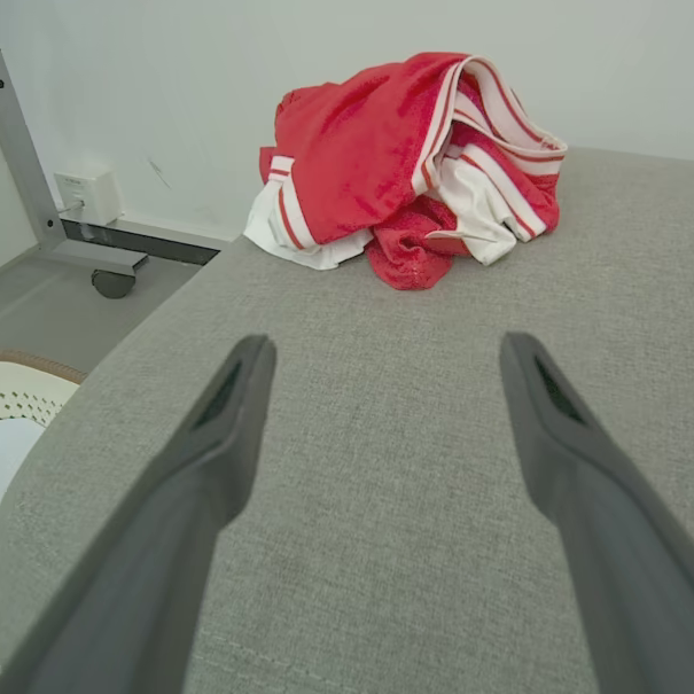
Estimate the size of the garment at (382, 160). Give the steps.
Actual size ~ 20.5 cm
Edge pixels: (275, 138), (554, 196)
Size in the image = sqrt((554 - 275)**2 + (196 - 138)**2) = 285 px
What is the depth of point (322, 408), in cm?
25.6
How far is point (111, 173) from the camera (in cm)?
102.0
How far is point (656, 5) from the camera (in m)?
0.59
